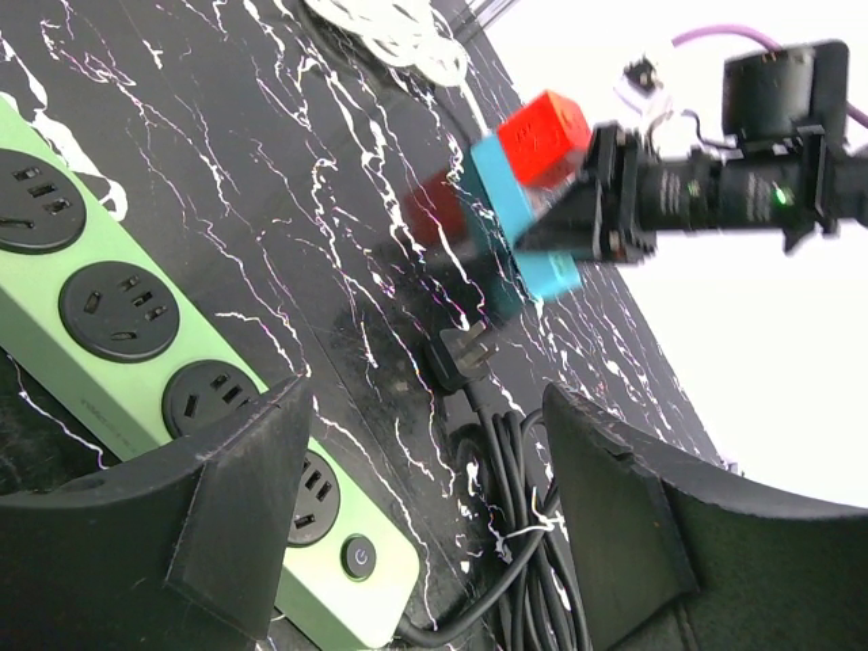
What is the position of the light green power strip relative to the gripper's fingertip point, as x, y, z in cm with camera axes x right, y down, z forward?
(-3.1, 8.5, 4.4)
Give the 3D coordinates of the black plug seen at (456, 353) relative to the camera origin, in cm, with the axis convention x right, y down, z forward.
(1.2, 1.4, 32.1)
